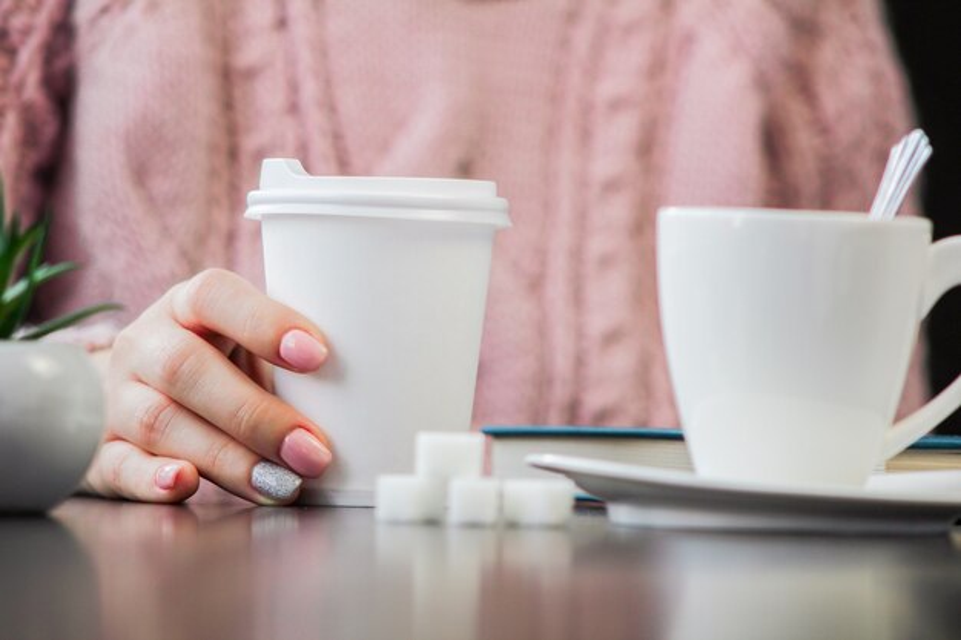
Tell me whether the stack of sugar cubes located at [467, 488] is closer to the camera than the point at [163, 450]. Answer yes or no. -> Yes.
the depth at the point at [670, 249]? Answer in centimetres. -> 58.0 cm.
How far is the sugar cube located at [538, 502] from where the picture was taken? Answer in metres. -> 0.562 m.
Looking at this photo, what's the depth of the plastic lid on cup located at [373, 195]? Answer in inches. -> 24.4 in.
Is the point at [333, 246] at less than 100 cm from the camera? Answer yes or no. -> Yes.
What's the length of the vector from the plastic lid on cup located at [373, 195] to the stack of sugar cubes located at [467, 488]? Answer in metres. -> 0.109 m.
